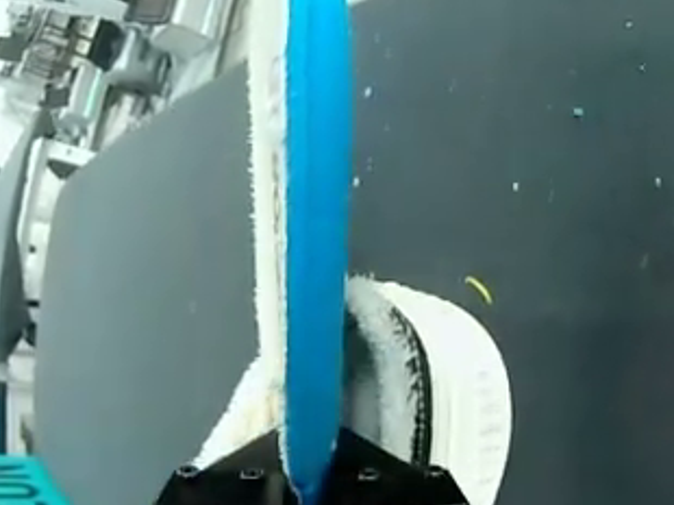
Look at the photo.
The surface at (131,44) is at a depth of 75.3 inches.
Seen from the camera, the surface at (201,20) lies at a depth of 65.0 inches.
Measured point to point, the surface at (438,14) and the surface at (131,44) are 87.0 inches apart.
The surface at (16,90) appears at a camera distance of 116.5 inches.
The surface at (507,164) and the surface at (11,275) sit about 48.0 inches from each other.
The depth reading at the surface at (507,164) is 5.9 inches.
